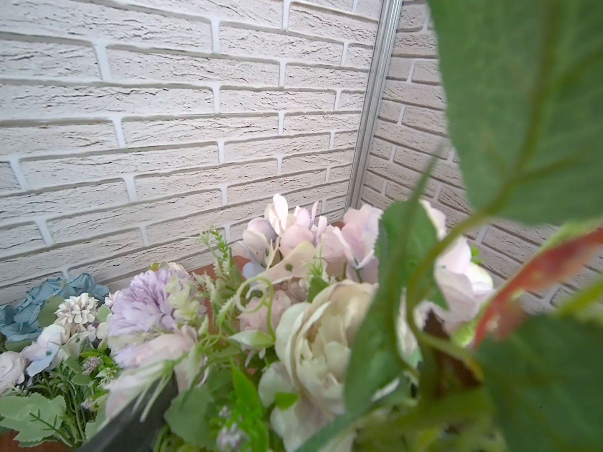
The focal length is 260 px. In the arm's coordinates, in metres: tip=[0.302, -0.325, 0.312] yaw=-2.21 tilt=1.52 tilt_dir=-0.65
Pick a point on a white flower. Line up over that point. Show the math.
White flower: at (76, 313)
Spot straight below the gripper: (294, 381)
Gap right in the image ≈ -0.252 m
Gap up in the image ≈ 0.173 m
Image right, in the arm's axes = (cos(yaw), sin(yaw)) = (cos(-2.21), sin(-2.21)) = (-0.597, -0.803)
Image up, in the arm's axes = (-sin(yaw), cos(yaw)) = (0.803, -0.597)
Move = gap right × image right + gap up × image up = -0.252 × (-0.597, -0.803) + 0.173 × (0.803, -0.597) = (0.289, 0.099) m
New position = tip + move = (0.302, -0.325) + (0.289, 0.099) = (0.591, -0.226) m
Length of the move = √(0.289² + 0.099²) = 0.305 m
Already lined up (within 0.02 m)? 0.305 ≥ 0.02, so no
